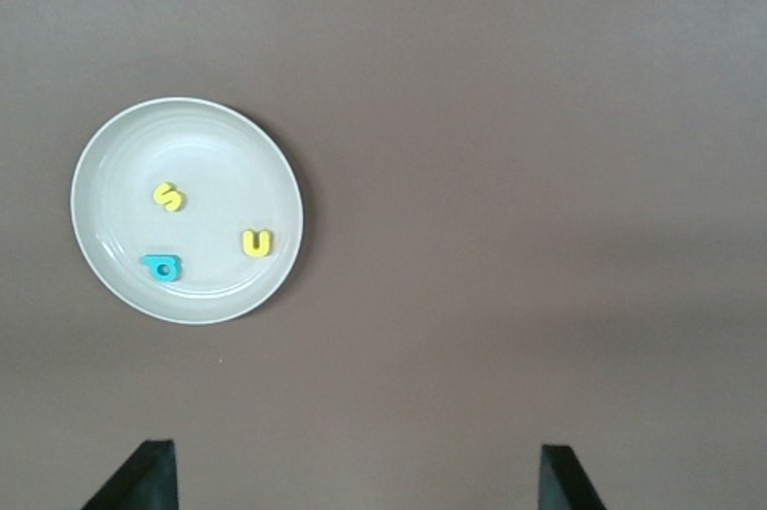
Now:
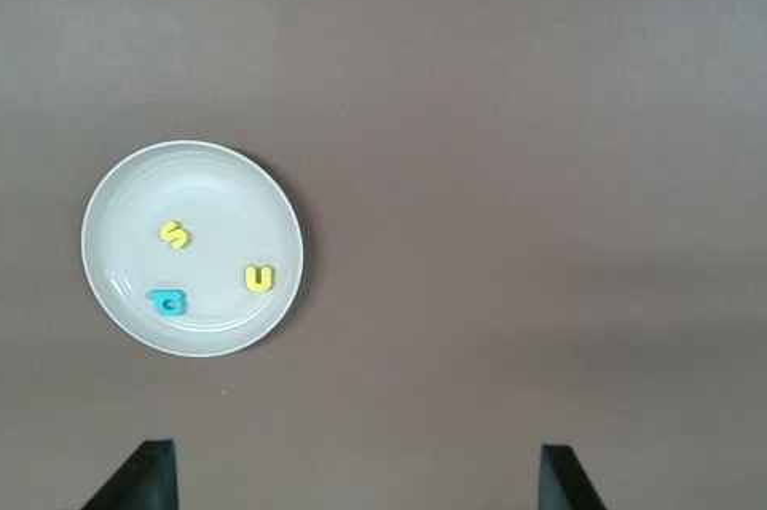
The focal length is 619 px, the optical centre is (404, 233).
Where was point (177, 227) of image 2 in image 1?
[171, 189]
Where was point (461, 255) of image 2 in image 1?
[467, 221]
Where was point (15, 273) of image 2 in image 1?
[3, 236]
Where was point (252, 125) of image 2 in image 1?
[249, 81]
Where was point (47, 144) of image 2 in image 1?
[33, 101]
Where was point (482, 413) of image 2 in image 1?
[487, 383]
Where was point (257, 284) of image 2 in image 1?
[255, 249]
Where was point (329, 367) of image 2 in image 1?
[329, 335]
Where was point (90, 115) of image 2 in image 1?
[78, 70]
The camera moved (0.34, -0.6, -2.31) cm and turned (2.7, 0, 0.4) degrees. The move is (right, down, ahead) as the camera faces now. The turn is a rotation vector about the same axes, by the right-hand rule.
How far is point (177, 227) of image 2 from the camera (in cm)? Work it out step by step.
Match in image 1: (171, 189)
Lens distortion: small
With the camera's turn undone = (171, 189) rotated by (-2.7, 0, -0.4) degrees = (171, 220)
Disparity in y = 220 - 227 = -7 px, too small to triangulate
Depth by eye ≈ 56.3 cm
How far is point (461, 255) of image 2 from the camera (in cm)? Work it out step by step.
Match in image 1: (467, 221)
Lens distortion: small
With the camera's turn undone = (467, 221) rotated by (-2.7, 0, -0.4) degrees = (467, 250)
Disparity in x = 467 - 461 = 6 px, too small to triangulate
Depth by eye ≈ 57.8 cm
